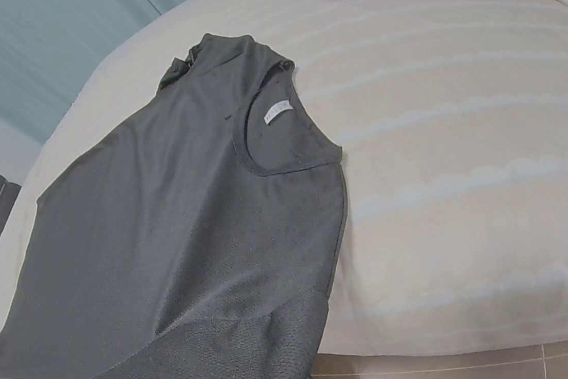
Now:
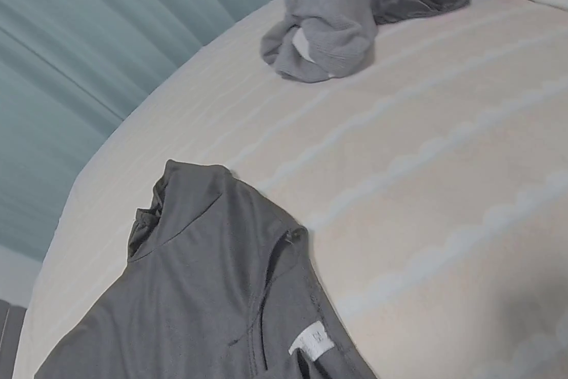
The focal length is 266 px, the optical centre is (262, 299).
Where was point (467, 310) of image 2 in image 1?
[376, 97]
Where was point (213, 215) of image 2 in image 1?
[234, 62]
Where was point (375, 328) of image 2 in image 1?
[319, 105]
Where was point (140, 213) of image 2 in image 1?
[175, 61]
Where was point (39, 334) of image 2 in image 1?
[47, 177]
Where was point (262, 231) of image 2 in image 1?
[265, 65]
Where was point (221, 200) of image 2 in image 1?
[242, 54]
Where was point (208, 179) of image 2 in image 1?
[236, 43]
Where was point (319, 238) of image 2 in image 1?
[300, 70]
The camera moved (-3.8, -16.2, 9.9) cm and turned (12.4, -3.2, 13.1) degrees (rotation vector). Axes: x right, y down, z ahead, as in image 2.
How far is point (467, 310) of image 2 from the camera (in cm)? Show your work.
Same point in image 1: (376, 97)
Lens distortion: too large to triangulate
Estimated depth ≈ 12.5 cm
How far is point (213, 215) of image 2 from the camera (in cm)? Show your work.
Same point in image 1: (234, 62)
Lens distortion: too large to triangulate
Estimated depth ≈ 26.9 cm
